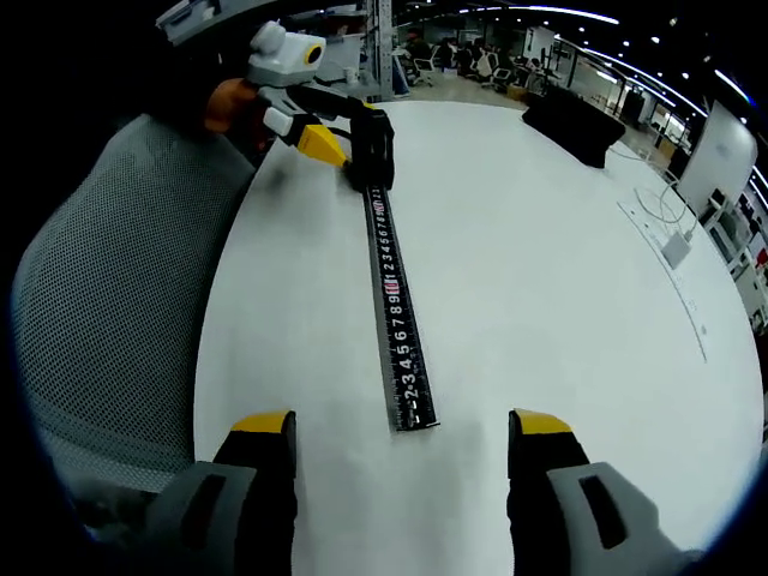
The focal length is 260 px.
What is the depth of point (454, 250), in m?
0.221
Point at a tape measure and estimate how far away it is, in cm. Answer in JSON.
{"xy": [403, 369], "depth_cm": 15.3}
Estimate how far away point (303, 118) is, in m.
0.176
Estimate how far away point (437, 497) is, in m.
0.118
